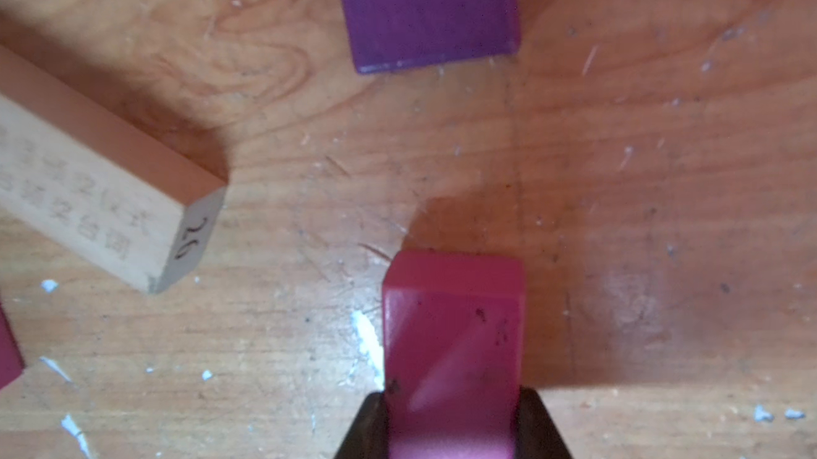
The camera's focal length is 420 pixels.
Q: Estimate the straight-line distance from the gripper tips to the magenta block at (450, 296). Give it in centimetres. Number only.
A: 3.3
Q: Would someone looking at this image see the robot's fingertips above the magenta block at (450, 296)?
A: no
